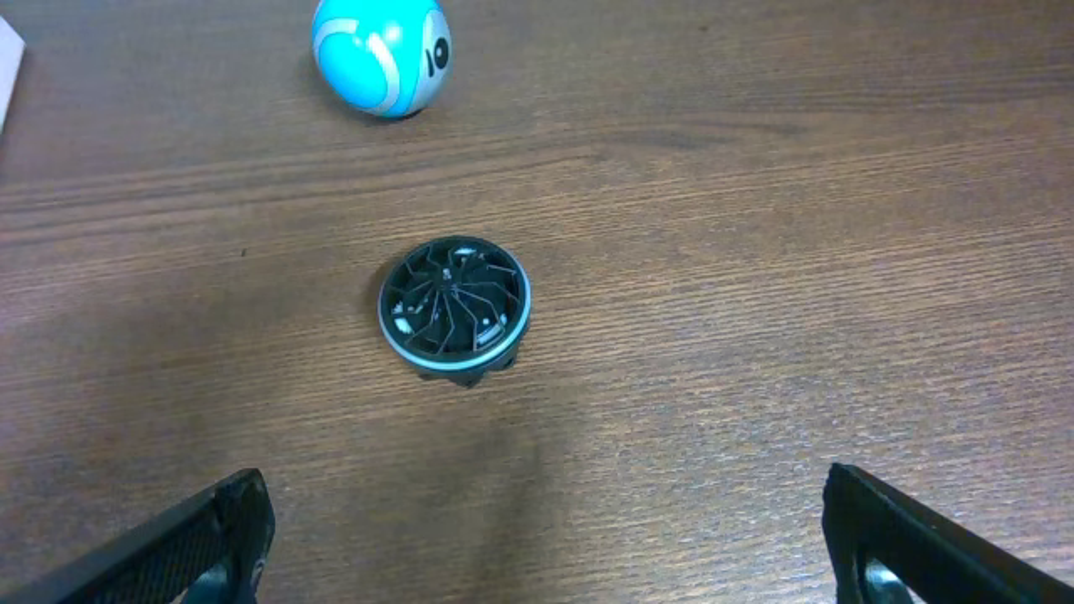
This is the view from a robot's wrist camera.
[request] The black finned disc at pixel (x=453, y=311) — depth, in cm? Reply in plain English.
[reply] From the viewpoint of this photo, the black finned disc at pixel (x=453, y=311) is 18.4 centimeters away.
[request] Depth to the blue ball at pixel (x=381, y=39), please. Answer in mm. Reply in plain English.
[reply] The distance between the lens and the blue ball at pixel (x=381, y=39) is 219 millimeters.
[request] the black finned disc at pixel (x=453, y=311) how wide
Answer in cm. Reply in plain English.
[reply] The real-world width of the black finned disc at pixel (x=453, y=311) is close to 5.2 centimeters.
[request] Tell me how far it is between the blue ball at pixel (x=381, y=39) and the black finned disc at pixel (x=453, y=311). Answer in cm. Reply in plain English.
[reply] Going straight from the blue ball at pixel (x=381, y=39) to the black finned disc at pixel (x=453, y=311) covers 11.9 centimeters.
